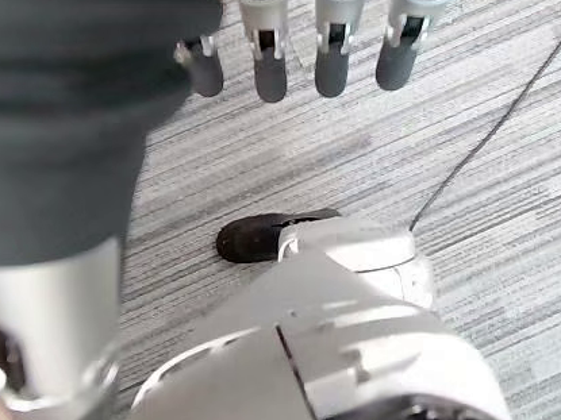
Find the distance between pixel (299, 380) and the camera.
Roughly 11.8 cm
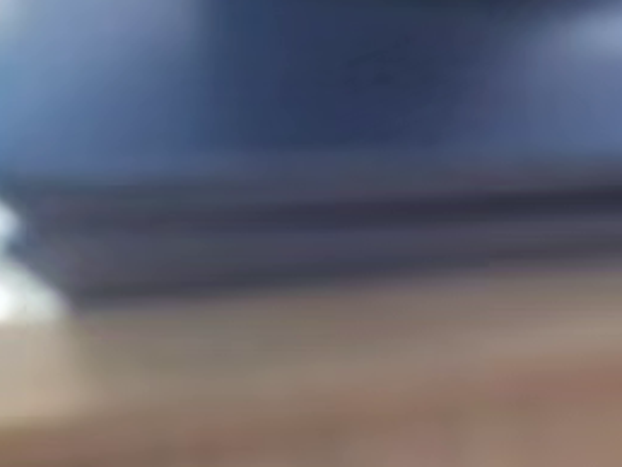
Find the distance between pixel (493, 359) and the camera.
Roughly 12.1 cm
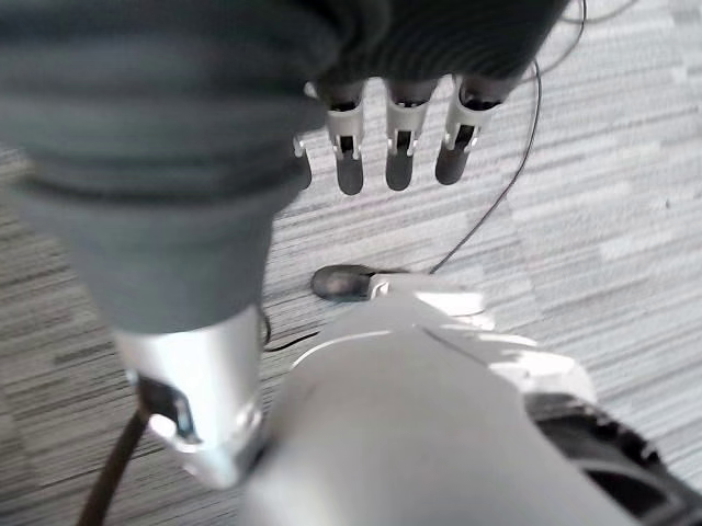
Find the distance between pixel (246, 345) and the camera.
Roughly 6.5 cm
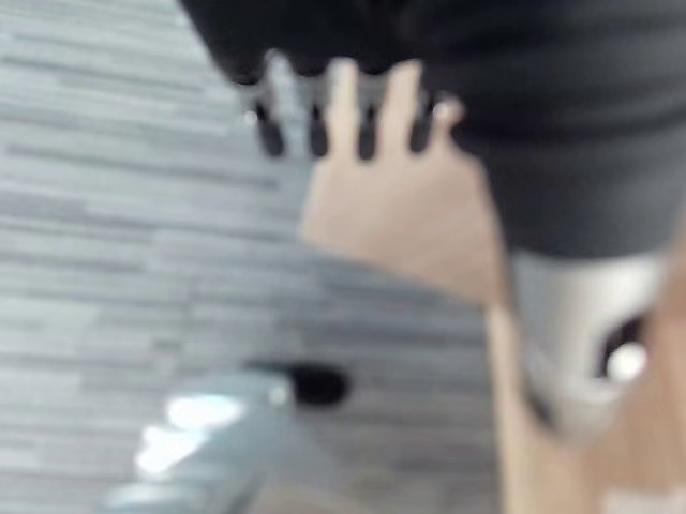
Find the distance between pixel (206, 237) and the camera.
Roughly 55.5 cm
